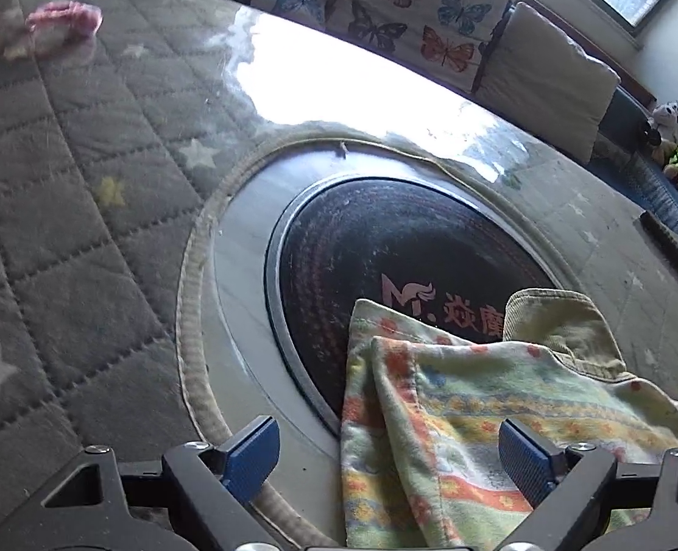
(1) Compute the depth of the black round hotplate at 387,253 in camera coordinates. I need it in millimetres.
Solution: 268 mm
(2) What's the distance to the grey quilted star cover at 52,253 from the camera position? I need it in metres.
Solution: 0.173 m
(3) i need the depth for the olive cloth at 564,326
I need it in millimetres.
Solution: 272 mm
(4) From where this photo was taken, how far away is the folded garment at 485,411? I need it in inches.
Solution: 7.8 in
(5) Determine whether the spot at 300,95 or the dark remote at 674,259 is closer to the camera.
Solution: The spot at 300,95
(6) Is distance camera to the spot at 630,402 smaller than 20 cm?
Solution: No
